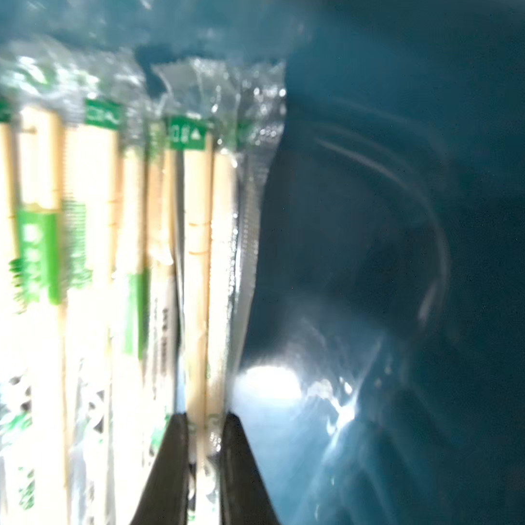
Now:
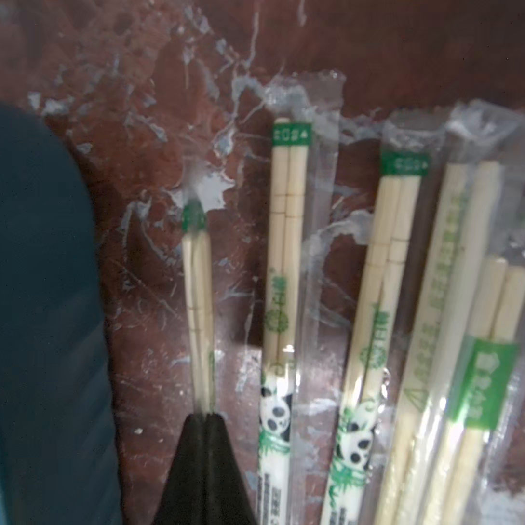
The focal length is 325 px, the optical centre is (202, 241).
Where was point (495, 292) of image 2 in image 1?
out of view
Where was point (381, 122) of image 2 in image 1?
out of view
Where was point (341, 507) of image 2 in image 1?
out of view
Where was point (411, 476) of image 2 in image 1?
out of view
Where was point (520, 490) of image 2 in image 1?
out of view
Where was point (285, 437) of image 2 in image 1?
out of view
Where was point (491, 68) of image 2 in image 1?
out of view
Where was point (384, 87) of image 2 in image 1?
out of view
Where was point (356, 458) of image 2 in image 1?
out of view
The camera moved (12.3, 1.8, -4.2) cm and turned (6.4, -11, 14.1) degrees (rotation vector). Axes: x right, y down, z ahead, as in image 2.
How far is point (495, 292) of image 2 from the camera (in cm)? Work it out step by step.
Match in image 1: out of view, so can't triangulate
Estimated depth ≈ 9.0 cm
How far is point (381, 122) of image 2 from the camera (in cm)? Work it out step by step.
Match in image 1: out of view, so can't triangulate
Estimated depth ≈ 9.2 cm
